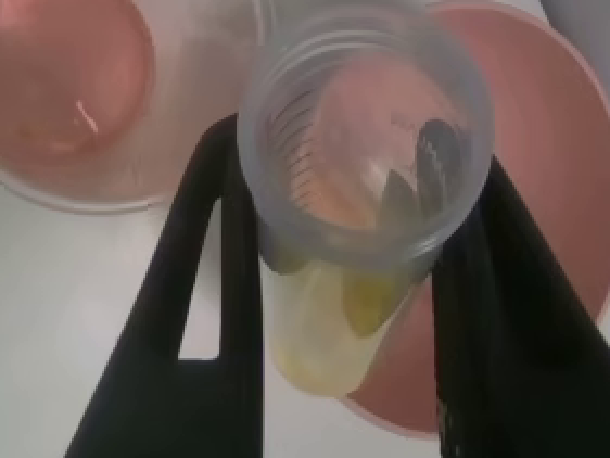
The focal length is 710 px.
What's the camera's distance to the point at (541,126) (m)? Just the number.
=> 0.284
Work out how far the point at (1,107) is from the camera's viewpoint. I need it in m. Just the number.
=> 0.235
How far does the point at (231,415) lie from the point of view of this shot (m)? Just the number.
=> 0.077
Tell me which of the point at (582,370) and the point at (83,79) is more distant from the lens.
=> point at (83,79)
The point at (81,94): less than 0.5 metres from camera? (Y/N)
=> Y
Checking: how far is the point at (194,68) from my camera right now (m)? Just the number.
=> 0.266
